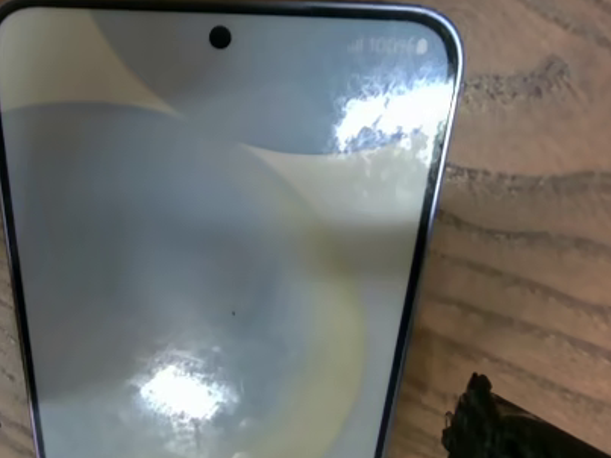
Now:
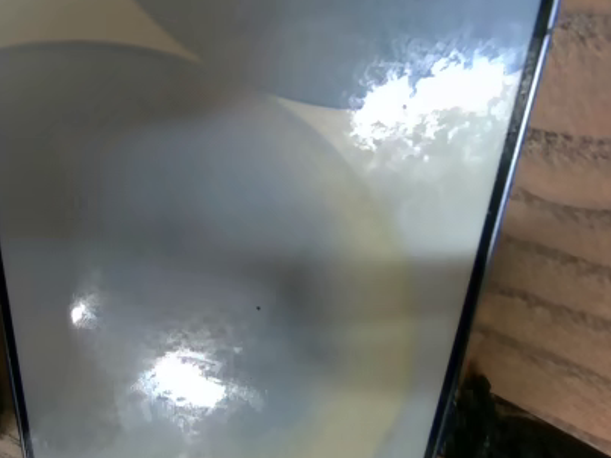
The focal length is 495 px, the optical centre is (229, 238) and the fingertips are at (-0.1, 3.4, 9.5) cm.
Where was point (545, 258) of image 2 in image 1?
[474, 272]
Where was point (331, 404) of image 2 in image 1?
[297, 392]
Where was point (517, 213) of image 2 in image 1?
[448, 234]
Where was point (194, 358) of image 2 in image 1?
[181, 356]
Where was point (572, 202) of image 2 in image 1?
[494, 226]
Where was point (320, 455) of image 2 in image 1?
[290, 438]
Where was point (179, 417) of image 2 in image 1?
[168, 408]
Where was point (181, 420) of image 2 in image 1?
[169, 410]
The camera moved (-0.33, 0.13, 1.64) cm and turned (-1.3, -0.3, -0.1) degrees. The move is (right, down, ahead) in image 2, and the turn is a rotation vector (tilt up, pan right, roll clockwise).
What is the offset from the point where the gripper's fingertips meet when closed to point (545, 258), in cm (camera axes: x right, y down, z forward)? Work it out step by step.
Same point in image 1: (474, 272)
Lens distortion: small
Without the rotation = (474, 272) rotated by (1.3, 0.3, 0.1) degrees = (477, 261)
Shift in x = 477 - 545 = -68 px
Pixels from centre = 477 - 229 = 248 px
Depth = (focal length × move right - pixels from centre × move ahead) / shift = (495 × (-0.33) - 248 × 1.64) / (-68) = (-163.35 - 406.72) / (-68) = -570.07 / (-68) = 8.4 cm
Right of the camera = (x - centre x) × depth / focal length = (545 - 229) × 8.4 / 495 = 5.4 cm
Down from the camera = (y - centre y) × depth / focal length = (258 - 238) × 8.4 / 495 = 0.3 cm
Offset = (right, down, depth) - fingertips = (5.4, 0.3, 8.4) - (-0.1, 3.4, 9.5) = (5.5, -3.1, -1.1) cm
Would the fingertips close on that exact spot? no
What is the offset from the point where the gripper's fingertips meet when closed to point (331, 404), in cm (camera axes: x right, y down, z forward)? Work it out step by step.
Same point in image 1: (297, 392)
Lens distortion: small
Without the rotation = (297, 392) rotated by (1.3, 0.3, 0.1) degrees = (299, 380)
Shift in x = 299 - 331 = -32 px
Pixels from centre = 299 - 229 = 70 px
Depth = (focal length × move right - pixels from centre × move ahead) / shift = (495 × (-0.33) - 70 × 1.64) / (-32) = (-163.35 - 114.8) / (-32) = -278.15 / (-32) = 8.7 cm
Right of the camera = (x - centre x) × depth / focal length = (331 - 229) × 8.7 / 495 = 1.8 cm
Down from the camera = (y - centre y) × depth / focal length = (404 - 238) × 8.7 / 495 = 2.9 cm
Offset = (right, down, depth) - fingertips = (1.8, 2.9, 8.7) - (-0.1, 3.4, 9.5) = (1.9, -0.5, -0.8) cm
Would the fingertips close on that exact spot? yes
